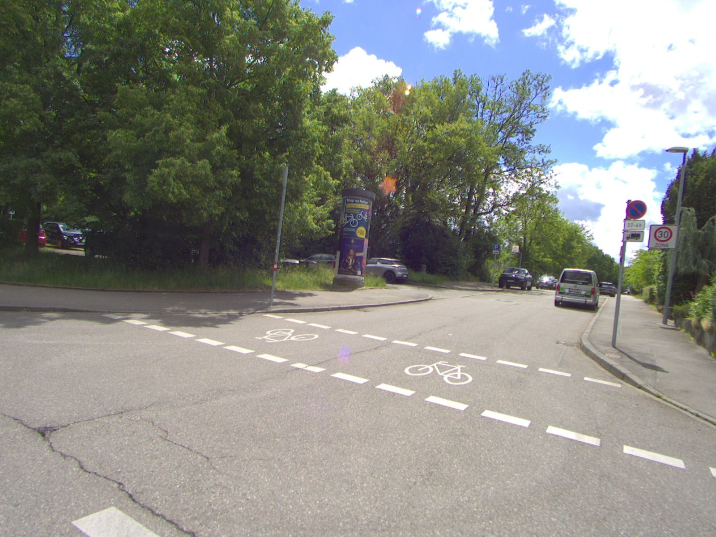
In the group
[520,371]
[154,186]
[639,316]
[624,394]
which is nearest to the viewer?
[624,394]

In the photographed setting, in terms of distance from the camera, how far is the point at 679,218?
20162 mm

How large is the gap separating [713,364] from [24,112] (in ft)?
59.4

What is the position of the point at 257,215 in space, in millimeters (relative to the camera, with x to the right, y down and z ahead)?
(-3085, -1547, 13423)

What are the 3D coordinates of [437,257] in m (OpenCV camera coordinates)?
(6.24, -0.81, 34.86)

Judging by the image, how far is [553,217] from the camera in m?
70.0

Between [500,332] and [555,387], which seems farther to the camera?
[500,332]

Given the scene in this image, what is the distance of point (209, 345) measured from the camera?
7352 millimetres

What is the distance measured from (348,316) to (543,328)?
5796 mm

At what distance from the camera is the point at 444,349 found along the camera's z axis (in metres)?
8.83

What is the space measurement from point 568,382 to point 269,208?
31.0 feet

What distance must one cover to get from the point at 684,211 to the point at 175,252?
70.4 feet

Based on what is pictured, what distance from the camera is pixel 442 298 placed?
67.2 ft

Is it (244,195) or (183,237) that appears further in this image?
(183,237)

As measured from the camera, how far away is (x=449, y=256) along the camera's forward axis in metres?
35.6

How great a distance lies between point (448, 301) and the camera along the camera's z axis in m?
19.2

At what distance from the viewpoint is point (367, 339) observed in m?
9.12

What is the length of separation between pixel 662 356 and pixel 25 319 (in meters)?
12.5

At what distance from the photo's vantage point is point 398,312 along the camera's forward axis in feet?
45.4

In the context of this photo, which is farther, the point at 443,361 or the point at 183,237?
the point at 183,237

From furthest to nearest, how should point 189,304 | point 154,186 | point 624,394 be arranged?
point 154,186
point 189,304
point 624,394

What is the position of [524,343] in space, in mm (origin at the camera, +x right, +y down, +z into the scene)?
(3852, 1678, 10289)

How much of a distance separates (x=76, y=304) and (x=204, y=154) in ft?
15.8
